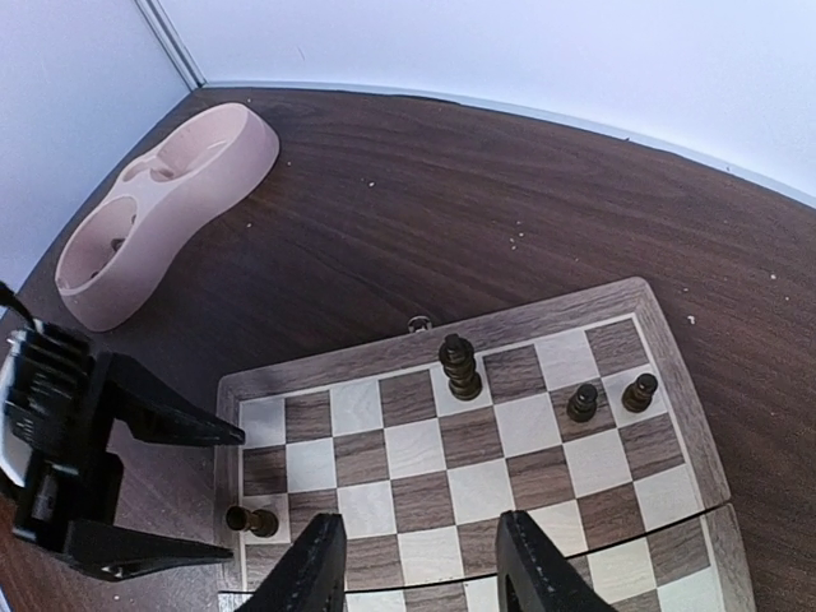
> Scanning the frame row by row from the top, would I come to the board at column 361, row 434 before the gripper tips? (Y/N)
Y
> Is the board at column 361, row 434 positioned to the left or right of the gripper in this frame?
left
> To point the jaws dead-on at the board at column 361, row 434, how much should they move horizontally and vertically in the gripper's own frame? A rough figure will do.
1 inch to the left, 3 inches down
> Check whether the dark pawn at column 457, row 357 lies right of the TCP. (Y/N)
Y
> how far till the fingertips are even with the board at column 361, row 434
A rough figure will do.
5 inches
